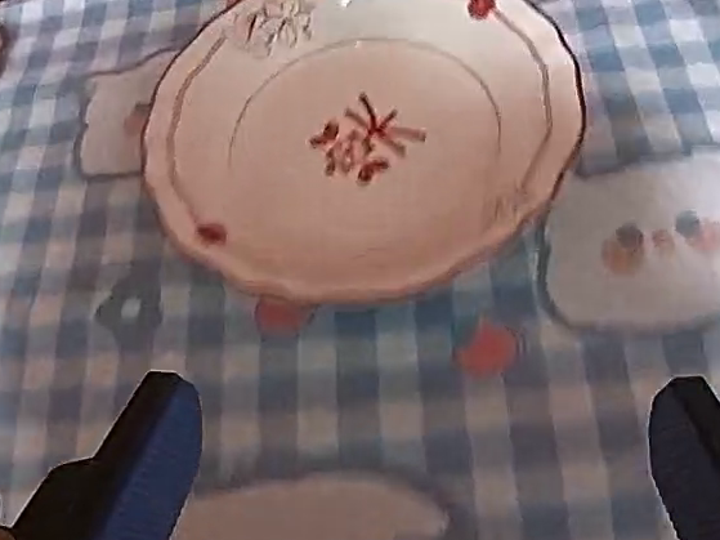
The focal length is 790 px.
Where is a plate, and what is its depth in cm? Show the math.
Position in the image: (367, 124)
Edges: (144, 136), (582, 125)
Apparent span = √((582 - 144)² + (136 - 125)²) = 438 px
Actual span ≈ 17.4 cm
Depth = focal length × actual span / apparent span = 790 × 17.4 / 438 = 31.4 cm
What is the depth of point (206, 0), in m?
0.408
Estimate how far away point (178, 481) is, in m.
0.103
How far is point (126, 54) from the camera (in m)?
0.391
